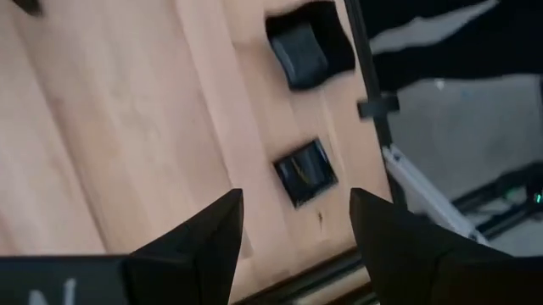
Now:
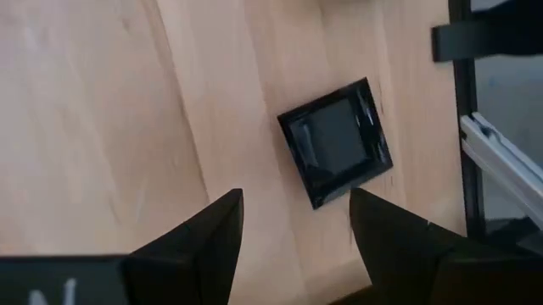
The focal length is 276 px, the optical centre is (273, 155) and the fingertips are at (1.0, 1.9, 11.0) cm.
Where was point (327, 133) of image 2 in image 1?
[301, 167]
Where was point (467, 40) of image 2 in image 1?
[378, 108]
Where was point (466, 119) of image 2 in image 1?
[385, 150]
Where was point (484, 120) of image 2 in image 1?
[395, 149]
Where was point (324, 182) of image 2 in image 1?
[300, 195]
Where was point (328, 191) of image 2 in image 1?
[303, 200]
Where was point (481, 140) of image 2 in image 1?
[392, 163]
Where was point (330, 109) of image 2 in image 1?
[301, 153]
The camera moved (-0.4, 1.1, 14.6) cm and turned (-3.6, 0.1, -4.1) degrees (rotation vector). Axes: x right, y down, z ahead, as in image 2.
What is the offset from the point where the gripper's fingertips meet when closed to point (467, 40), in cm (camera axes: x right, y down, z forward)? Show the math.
Same point in image 1: (378, 108)
Lens distortion: small
Corrected for the turn = (378, 108) rotated by (3.6, -0.1, 4.1) degrees = (382, 98)
Disparity in x = 382 - 467 = -85 px
Pixels from centre = 382 - 273 = 109 px
Depth = (focal length * move right - pixels from centre * move ahead) / disparity = (276 * (-0.4) - 109 * 14.6) / (-85) = (-110.4 - 1591.4) / (-85) = -1701.8 / (-85) = 20.0 cm
Right of the camera: about 14.2 cm
Down from the camera: about -8.5 cm
From the fingertips = (right, down, depth) - fingertips = (14.2, -8.5, 20.0) - (1.0, 1.9, 11.0) = (13.2, -10.4, 9.0) cm
Would the fingertips close on that exact spot? no
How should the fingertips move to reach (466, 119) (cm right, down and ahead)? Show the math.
Same point in image 1: (385, 150)
Lens distortion: small
Corrected for the turn = (385, 150) rotated by (3.6, -0.1, 4.1) degrees = (385, 141)
Disparity in x = 385 - 466 = -81 px
Pixels from centre = 385 - 273 = 112 px
Depth = (focal length * move right - pixels from centre * move ahead) / disparity = (276 * (-0.4) - 112 * 14.6) / (-81) = (-110.4 - 1635.2) / (-81) = -1745.6 / (-81) = 21.6 cm
Right of the camera: about 15.3 cm
Down from the camera: about -2.9 cm
From the fingertips = (right, down, depth) - fingertips = (15.3, -2.9, 21.6) - (1.0, 1.9, 11.0) = (14.3, -4.8, 10.6) cm
Would the fingertips close on that exact spot? no
